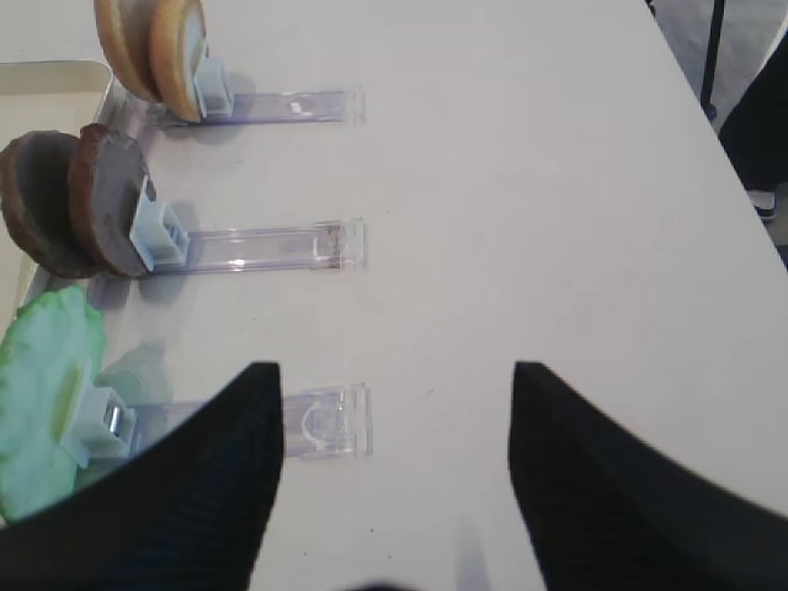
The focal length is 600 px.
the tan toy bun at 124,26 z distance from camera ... 408 millimetres
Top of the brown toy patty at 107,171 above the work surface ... 97 millimetres
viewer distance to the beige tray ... 502 millimetres
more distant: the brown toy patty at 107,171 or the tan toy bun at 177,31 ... the tan toy bun
